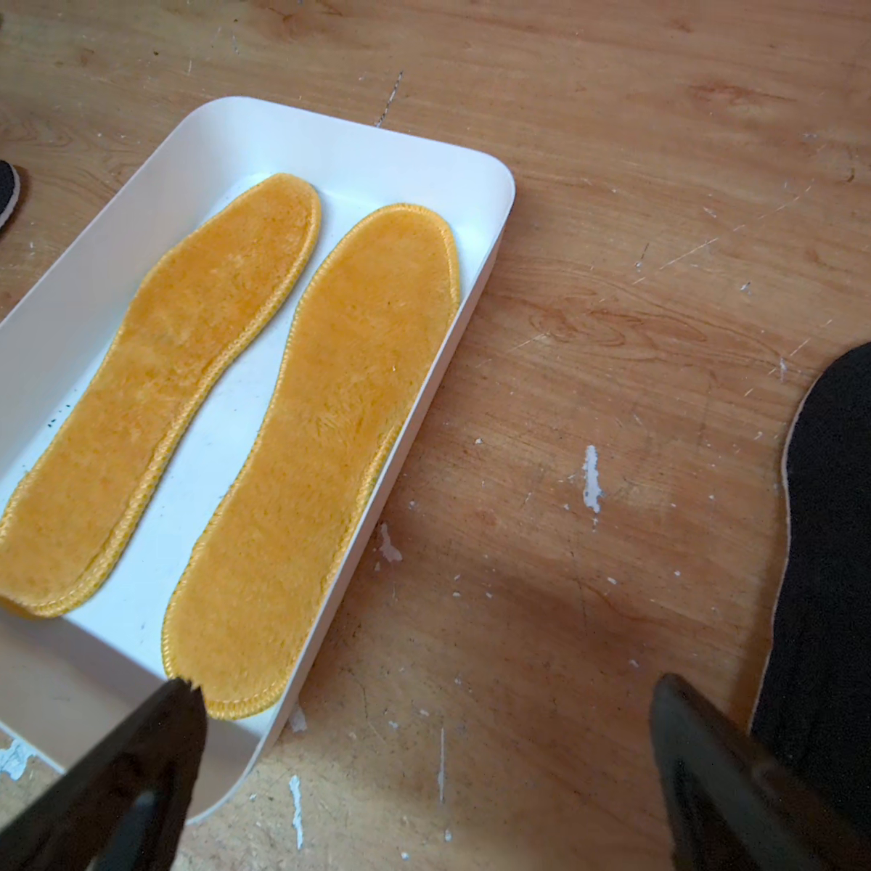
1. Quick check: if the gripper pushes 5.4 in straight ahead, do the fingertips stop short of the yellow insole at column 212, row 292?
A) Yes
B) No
A
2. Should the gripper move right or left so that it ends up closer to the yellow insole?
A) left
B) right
A
